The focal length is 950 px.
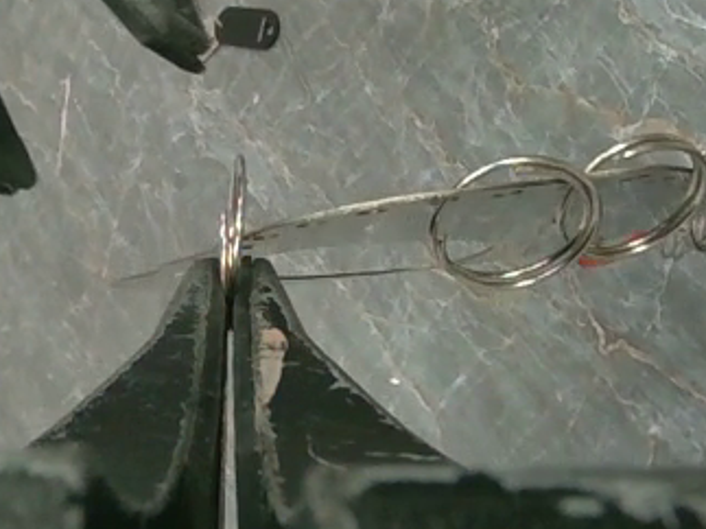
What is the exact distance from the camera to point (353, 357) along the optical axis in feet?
1.53

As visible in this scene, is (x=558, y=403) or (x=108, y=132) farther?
(x=108, y=132)

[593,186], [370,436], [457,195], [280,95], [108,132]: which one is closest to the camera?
[370,436]

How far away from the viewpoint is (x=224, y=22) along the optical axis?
51.7cm

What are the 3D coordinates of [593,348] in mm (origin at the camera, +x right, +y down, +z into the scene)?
(93, 32, 389)

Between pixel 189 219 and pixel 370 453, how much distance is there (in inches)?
18.66

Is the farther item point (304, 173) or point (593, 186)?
point (304, 173)

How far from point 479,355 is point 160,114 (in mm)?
252

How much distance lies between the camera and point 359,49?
1.508 ft

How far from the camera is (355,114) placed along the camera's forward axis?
18.19 inches

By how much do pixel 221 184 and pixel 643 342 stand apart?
0.804 feet

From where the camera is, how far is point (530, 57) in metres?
0.40

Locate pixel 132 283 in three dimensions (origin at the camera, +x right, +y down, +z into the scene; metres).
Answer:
(-0.137, 0.011, 0.577)

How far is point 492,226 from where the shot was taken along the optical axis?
0.41 m

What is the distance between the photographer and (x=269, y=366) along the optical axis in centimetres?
10.2

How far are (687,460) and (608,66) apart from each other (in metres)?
0.15

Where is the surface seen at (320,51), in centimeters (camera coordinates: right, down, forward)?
(-1.7, -10.9, 47.5)

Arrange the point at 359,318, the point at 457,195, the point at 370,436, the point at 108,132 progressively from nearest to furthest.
the point at 370,436 < the point at 457,195 < the point at 359,318 < the point at 108,132

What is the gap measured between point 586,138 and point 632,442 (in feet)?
0.39

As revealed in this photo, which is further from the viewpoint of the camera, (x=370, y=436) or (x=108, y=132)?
(x=108, y=132)

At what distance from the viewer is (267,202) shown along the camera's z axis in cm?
50.1

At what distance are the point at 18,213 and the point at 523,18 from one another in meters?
0.41

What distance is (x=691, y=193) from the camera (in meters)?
0.35
